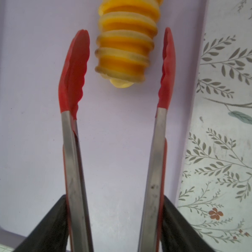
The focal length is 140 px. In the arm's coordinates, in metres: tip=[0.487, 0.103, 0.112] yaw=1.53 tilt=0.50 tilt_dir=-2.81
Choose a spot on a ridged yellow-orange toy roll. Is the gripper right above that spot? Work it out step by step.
Ridged yellow-orange toy roll: at (125, 47)
Going straight down, the gripper lands at: (126, 164)
Error right in the picture ≈ 0.005 m
Error up in the picture ≈ 0.114 m
Picture right, in the arm's axes = (cos(yaw), sin(yaw)) = (cos(1.53), sin(1.53)) = (0.041, 0.999)
Picture up, in the arm's axes = (-sin(yaw), cos(yaw)) = (-0.999, 0.041)
Move = error right × picture right + error up × picture up = 0.005 × (0.041, 0.999) + 0.114 × (-0.999, 0.041) = (-0.114, 0.010) m
New position = tip + move = (0.487, 0.103) + (-0.114, 0.010) = (0.373, 0.113) m
Length of the move = √((-0.114)² + 0.010²) = 0.114 m
Lined up (within 0.02 m)? 0.114 ≥ 0.02, so no
